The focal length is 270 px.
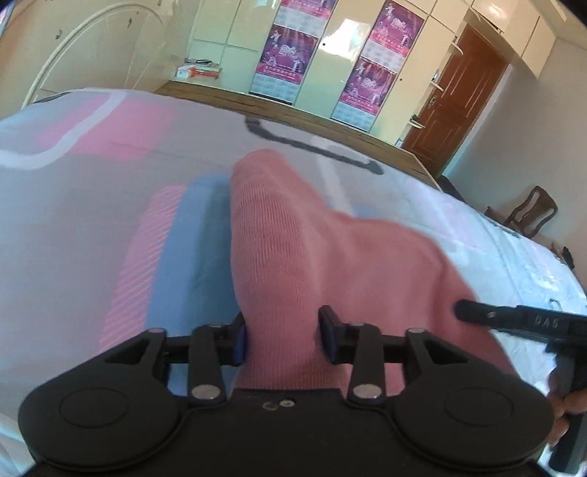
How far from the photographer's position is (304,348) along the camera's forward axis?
12.2 cm

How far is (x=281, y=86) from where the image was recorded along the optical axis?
1.994 m

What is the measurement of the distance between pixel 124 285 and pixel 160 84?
1.729m

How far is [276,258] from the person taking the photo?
0.483 feet

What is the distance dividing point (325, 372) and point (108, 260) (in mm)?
169

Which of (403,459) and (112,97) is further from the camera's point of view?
(112,97)

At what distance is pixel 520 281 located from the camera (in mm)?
425

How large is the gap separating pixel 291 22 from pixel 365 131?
3.997ft

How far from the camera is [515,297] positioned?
36.3cm

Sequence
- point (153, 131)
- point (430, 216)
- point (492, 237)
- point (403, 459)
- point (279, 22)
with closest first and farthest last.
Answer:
point (403, 459), point (153, 131), point (430, 216), point (492, 237), point (279, 22)

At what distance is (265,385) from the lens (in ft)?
0.364

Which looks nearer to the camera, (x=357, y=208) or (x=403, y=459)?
(x=403, y=459)

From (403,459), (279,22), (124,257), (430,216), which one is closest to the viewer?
(403,459)

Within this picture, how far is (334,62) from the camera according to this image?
1851 mm

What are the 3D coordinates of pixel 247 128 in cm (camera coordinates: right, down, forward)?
(-6.3, -18.7, 39.2)

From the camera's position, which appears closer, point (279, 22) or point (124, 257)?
point (124, 257)

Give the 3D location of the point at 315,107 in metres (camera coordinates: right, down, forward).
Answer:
(0.242, -1.236, 2.145)

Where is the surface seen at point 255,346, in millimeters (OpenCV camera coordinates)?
(-15, 45, 121)

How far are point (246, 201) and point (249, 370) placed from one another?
0.110 metres

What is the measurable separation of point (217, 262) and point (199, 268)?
0.016 meters

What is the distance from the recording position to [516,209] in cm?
209.0

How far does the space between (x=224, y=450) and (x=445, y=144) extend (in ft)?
12.482

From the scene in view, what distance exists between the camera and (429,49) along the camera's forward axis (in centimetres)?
170.0
